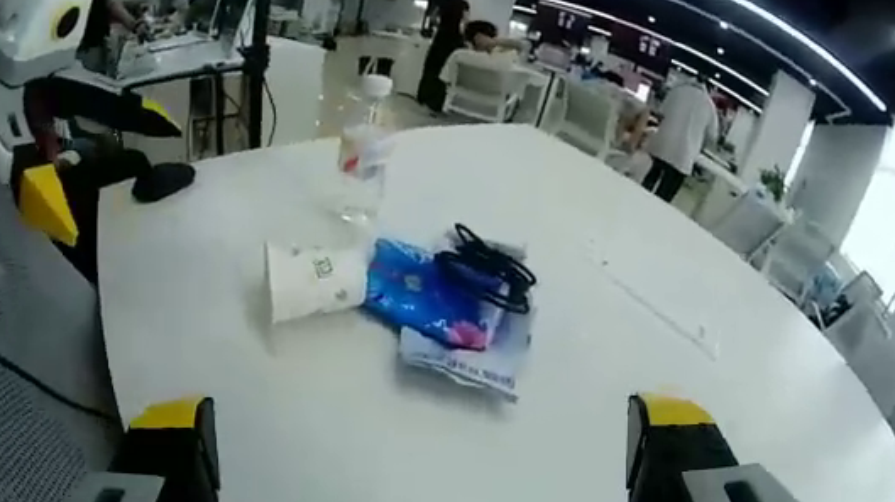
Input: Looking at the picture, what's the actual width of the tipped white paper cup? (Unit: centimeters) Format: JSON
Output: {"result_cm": 5.4}
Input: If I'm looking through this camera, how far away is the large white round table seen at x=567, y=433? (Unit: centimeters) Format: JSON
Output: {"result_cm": 25.3}
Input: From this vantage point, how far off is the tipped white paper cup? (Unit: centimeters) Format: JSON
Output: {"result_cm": 27.2}
